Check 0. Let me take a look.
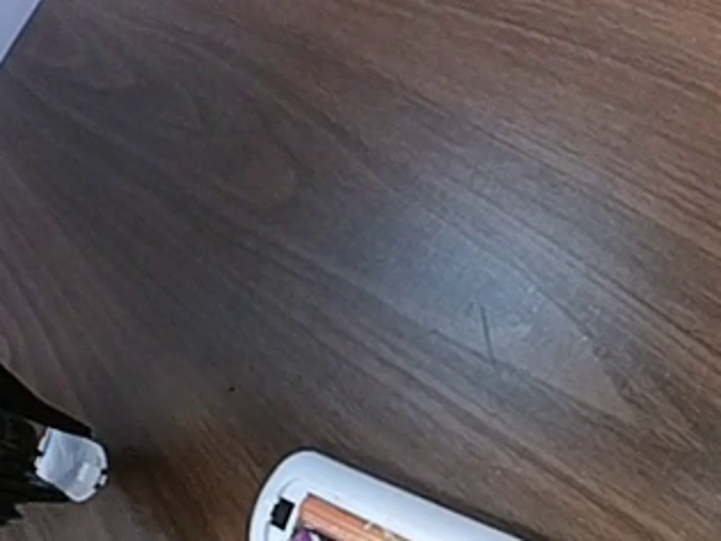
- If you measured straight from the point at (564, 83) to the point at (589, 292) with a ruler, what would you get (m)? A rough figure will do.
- 0.08m.
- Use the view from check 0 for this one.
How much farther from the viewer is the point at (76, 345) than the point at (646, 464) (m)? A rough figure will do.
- 0.18m.
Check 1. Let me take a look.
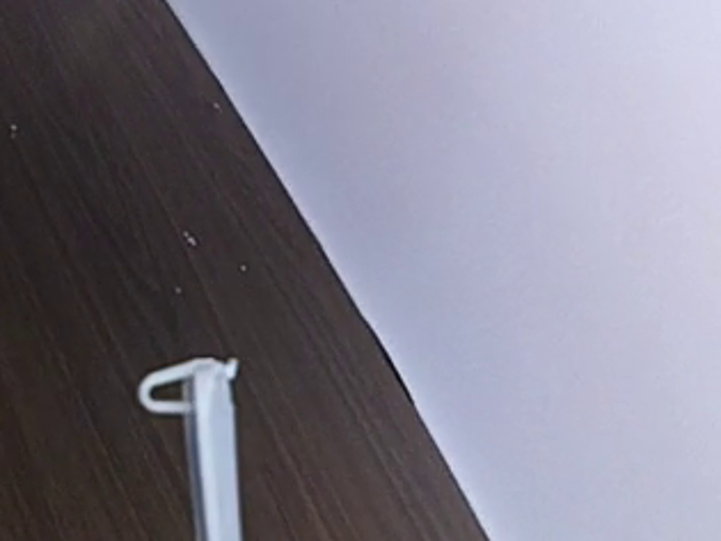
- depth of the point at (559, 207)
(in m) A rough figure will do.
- 0.61m.
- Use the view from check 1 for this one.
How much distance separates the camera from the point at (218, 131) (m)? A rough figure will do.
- 0.66m.
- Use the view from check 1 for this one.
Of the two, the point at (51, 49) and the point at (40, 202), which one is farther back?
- The point at (51, 49).
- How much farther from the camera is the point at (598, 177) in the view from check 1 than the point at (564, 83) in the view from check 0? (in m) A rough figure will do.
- 0.32m.
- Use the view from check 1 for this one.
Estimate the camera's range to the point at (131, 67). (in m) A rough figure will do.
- 0.60m.
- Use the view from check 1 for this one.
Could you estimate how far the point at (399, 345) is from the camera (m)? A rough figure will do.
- 0.67m.
